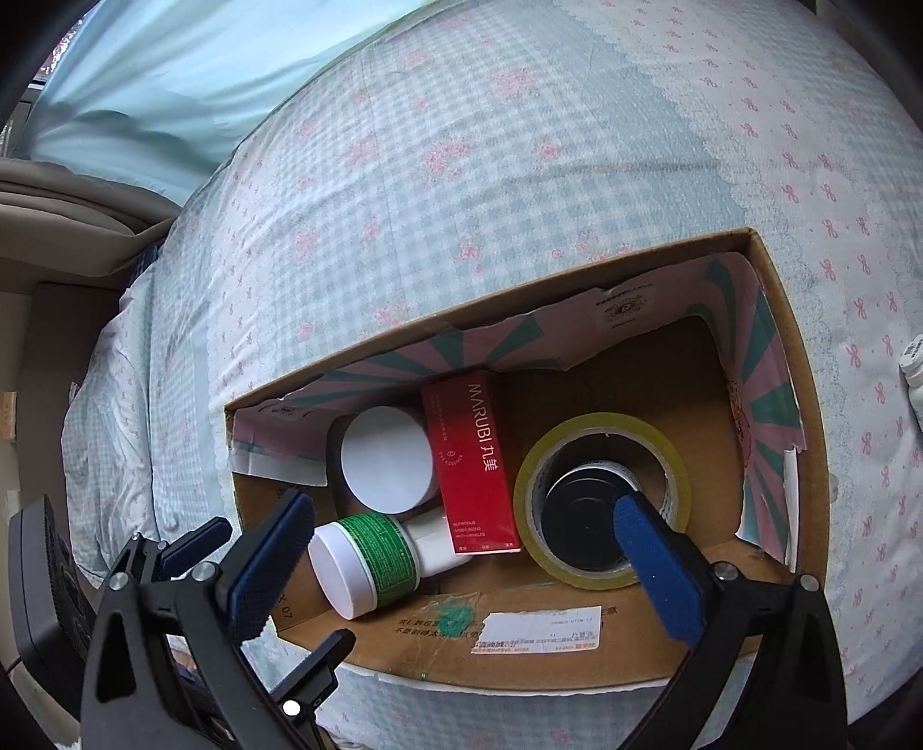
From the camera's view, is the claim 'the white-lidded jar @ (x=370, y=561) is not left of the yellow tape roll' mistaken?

Yes

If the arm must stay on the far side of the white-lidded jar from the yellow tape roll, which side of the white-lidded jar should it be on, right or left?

Left

